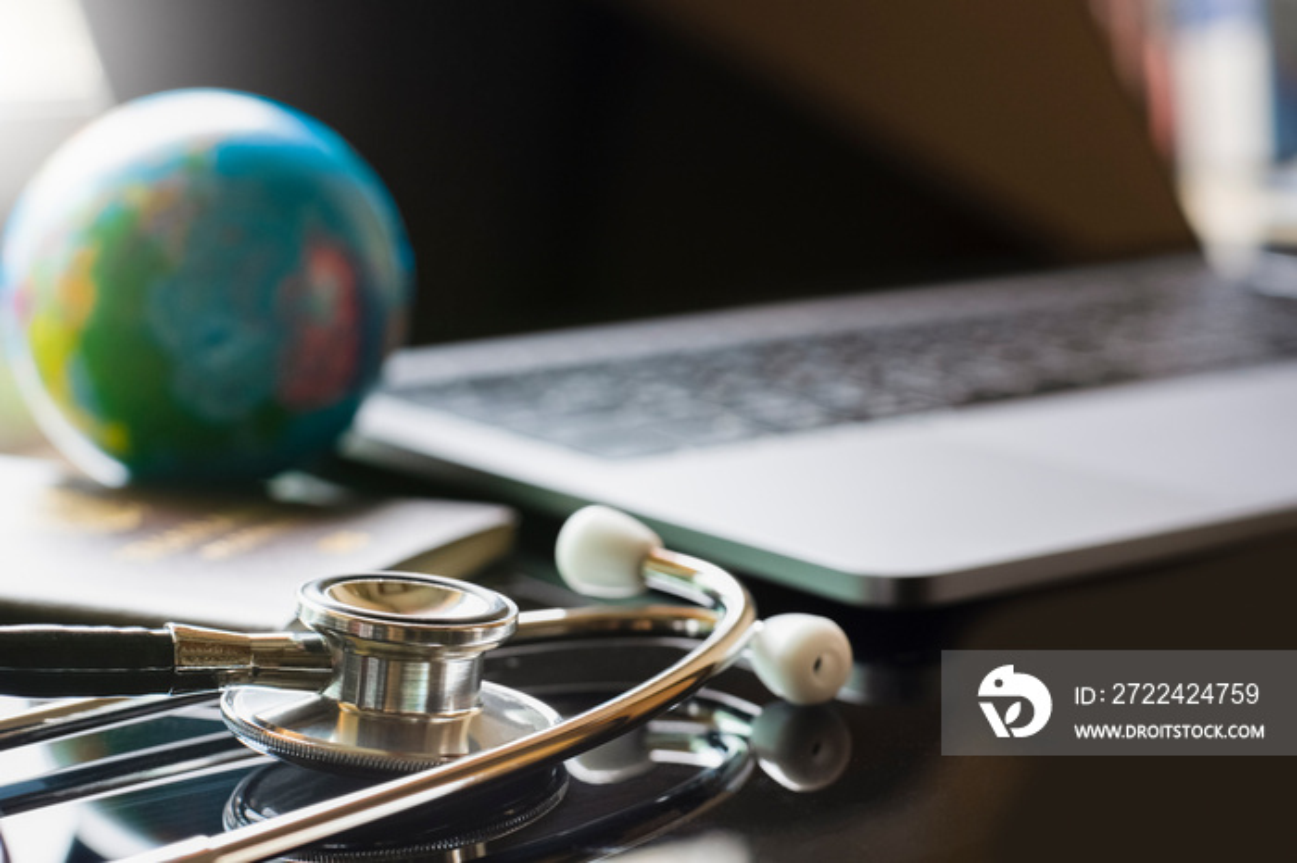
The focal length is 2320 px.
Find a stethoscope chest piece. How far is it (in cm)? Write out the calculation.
Pixel: (391, 680)
Opposite edges: (225, 717), (514, 628)
Apparent size = sqrt((514 - 225)^2 + (717 - 628)^2) = 302 px
Real size: about 3.8 cm
Depth = focal length * real size / apparent size = 2320 * 3.8 / 302 = 29.2 cm
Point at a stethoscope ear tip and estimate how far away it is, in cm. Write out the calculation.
Pixel: (801, 658)
Opposite edges: (753, 639), (849, 675)
Apparent size = sqrt((849 - 753)^2 + (675 - 639)^2) = 103 px
Real size: about 1.4 cm
Depth = focal length * real size / apparent size = 2320 * 1.4 / 103 = 31.5 cm
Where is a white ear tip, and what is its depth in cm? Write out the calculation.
Pixel: (604, 552)
Opposite edges: (556, 543), (643, 560)
Apparent size = sqrt((643 - 556)^2 + (560 - 543)^2) = 89 px
Real size: about 1.4 cm
Depth = focal length * real size / apparent size = 2320 * 1.4 / 89 = 36.5 cm
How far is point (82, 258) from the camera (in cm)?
40.6
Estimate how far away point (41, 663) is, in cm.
27.7
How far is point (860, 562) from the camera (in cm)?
35.2
